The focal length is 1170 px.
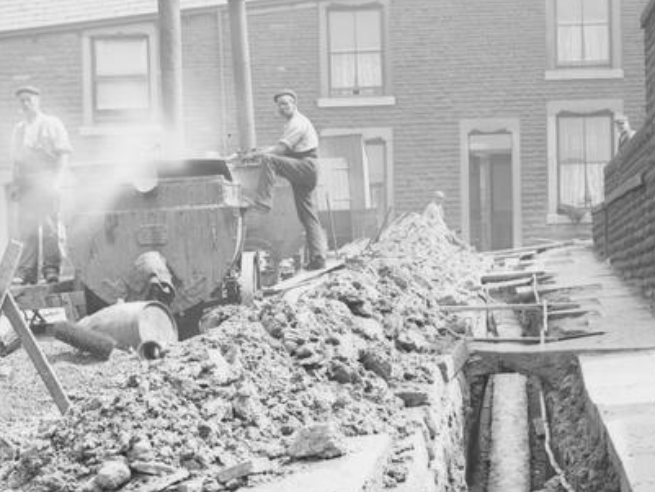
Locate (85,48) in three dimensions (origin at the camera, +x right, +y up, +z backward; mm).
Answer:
(-4272, 3489, -20995)

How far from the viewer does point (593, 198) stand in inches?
856

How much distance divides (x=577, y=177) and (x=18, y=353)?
13.8 m

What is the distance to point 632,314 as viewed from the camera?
35.2ft

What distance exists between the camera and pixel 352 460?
15.0ft

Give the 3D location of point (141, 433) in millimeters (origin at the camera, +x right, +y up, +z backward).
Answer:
(-812, -821, -5105)

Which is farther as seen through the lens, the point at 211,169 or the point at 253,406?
the point at 211,169

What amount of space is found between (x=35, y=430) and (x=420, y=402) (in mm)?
2055

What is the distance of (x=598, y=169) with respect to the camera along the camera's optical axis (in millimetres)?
21660

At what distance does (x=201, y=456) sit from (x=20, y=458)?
0.94 metres

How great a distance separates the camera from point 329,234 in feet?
54.0

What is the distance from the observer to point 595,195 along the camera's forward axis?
21721 millimetres

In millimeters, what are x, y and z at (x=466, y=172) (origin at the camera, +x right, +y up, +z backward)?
(2575, 1358, -21671)

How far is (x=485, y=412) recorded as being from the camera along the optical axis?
961 cm

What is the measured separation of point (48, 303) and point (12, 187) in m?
1.55

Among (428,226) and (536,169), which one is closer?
(428,226)

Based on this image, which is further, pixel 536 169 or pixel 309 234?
pixel 536 169

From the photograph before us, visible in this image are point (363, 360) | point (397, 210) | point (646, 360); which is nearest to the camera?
point (363, 360)

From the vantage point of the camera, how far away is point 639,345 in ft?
29.2

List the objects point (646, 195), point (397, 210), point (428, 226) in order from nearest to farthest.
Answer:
point (646, 195) → point (428, 226) → point (397, 210)

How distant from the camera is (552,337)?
9946 mm

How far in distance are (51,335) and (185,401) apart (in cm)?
523

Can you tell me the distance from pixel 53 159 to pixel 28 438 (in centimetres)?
643
